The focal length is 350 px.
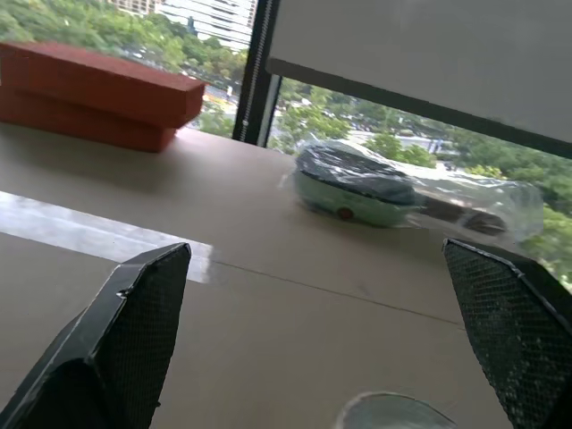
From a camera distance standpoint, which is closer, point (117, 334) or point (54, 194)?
point (117, 334)

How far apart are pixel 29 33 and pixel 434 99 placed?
3.705 ft

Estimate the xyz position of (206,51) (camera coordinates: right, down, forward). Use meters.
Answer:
(-0.210, -0.458, 0.983)

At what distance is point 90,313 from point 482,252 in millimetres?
84

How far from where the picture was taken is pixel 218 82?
3.315 feet

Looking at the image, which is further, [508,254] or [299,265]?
[299,265]

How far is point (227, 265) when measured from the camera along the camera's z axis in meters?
0.314

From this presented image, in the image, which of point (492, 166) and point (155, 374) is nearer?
point (155, 374)

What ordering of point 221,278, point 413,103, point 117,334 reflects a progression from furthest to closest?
point 413,103, point 221,278, point 117,334

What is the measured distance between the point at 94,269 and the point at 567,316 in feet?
0.949

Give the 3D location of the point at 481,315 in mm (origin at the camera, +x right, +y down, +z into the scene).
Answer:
(47, 24, 83)

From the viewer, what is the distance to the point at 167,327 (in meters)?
0.084

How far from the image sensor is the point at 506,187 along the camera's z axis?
0.549 m

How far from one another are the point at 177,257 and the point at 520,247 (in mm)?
586

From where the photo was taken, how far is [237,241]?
0.352 meters

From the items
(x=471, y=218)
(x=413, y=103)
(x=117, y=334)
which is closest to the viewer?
(x=117, y=334)

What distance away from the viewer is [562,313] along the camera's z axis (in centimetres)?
6.1

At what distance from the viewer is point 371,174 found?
0.481 m

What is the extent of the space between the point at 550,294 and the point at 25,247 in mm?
332

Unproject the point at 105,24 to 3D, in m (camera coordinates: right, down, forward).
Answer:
(-0.495, -0.538, 0.984)

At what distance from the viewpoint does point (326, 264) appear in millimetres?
346

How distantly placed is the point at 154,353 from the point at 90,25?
1191mm

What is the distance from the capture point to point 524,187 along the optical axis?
0.564 m
